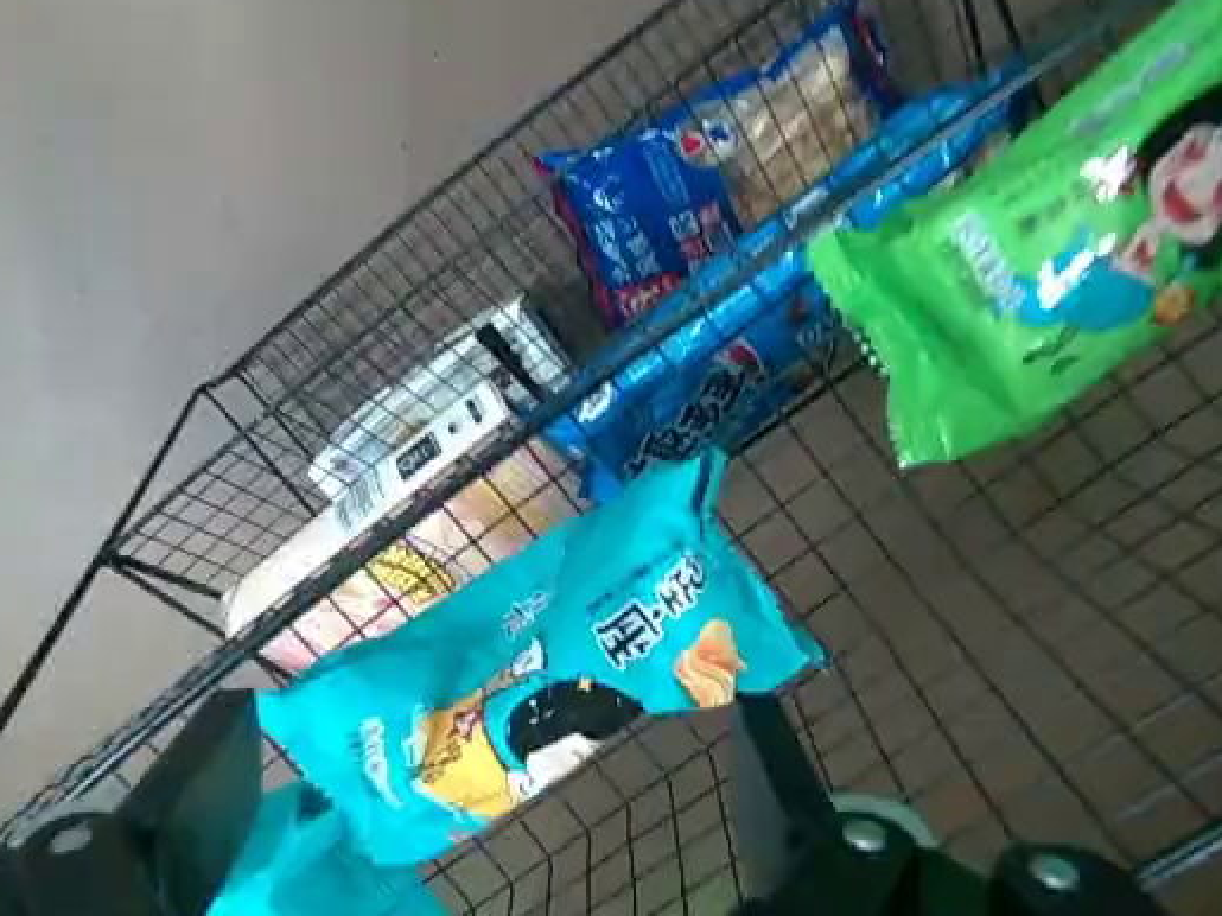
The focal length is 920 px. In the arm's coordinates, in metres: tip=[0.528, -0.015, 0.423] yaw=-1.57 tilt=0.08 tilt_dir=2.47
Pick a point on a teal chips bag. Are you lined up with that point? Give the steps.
Teal chips bag: pixel (551, 682)
Where the gripper would land: (522, 607)
Offset right in the picture ≈ 0.007 m
Offset up in the picture ≈ -0.007 m
Picture right, in the arm's axes = (cos(yaw), sin(yaw)) = (cos(-1.57), sin(-1.57)) = (0.001, -1.000)
Picture up, in the arm's axes = (-sin(yaw), cos(yaw)) = (1.000, 0.001)
Move = offset right × picture right + offset up × picture up = 0.007 × (0.001, -1.000) + (-0.007) × (1.000, 0.001) = (-0.007, -0.007) m
Goal = tip + move = (0.528, -0.015) + (-0.007, -0.007) = (0.521, -0.022) m
Distance to move = √((-0.007)² + (-0.007)²) = 0.010 m
Lined up (within 0.02 m)? 0.010 < 0.02, so yes
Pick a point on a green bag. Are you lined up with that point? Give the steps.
Green bag: pixel (1085, 245)
Where the gripper would land: (522, 607)
Offset right in the picture ≈ 0.102 m
Offset up in the picture ≈ 0.076 m
Picture right, in the arm's axes = (cos(yaw), sin(yaw)) = (cos(-1.57), sin(-1.57)) = (0.001, -1.000)
Picture up, in the arm's axes = (-sin(yaw), cos(yaw)) = (1.000, 0.001)
Move = offset right × picture right + offset up × picture up = 0.102 × (0.001, -1.000) + 0.076 × (1.000, 0.001) = (0.076, -0.102) m
Goal = tip + move = (0.528, -0.015) + (0.076, -0.102) = (0.604, -0.117) m
Distance to move = √(0.076² + (-0.102)²) = 0.127 m
Lined up (within 0.02 m)? 0.127 ≥ 0.02, so no
